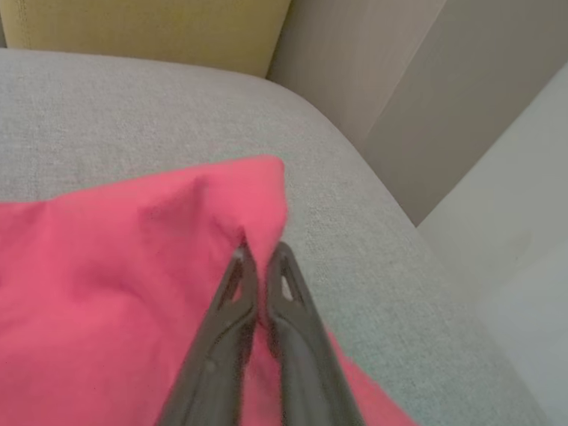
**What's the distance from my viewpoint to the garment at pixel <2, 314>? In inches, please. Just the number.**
4.4

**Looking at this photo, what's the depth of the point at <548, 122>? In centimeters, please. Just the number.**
48.4

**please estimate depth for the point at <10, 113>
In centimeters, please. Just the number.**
20.1

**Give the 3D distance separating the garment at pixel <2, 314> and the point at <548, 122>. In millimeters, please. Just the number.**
583

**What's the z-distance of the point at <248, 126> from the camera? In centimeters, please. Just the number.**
28.4

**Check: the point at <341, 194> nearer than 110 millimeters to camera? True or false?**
false

